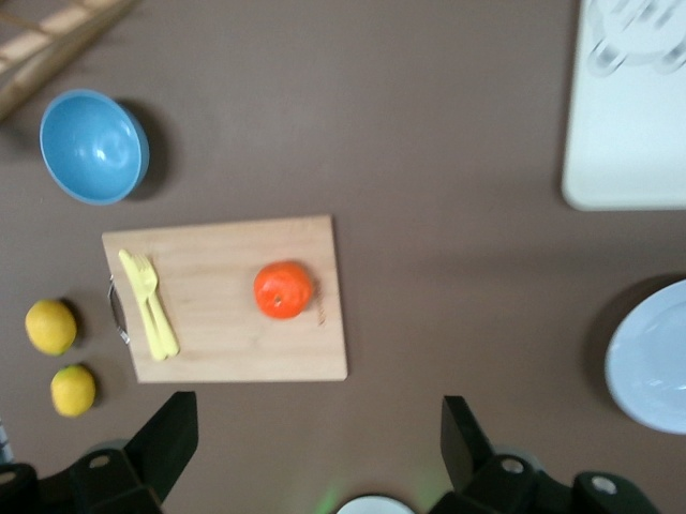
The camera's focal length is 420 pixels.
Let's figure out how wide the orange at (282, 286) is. 73mm.
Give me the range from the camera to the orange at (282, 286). 518mm.
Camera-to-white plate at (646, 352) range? 541mm.
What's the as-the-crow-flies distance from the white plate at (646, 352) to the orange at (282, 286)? 483mm.
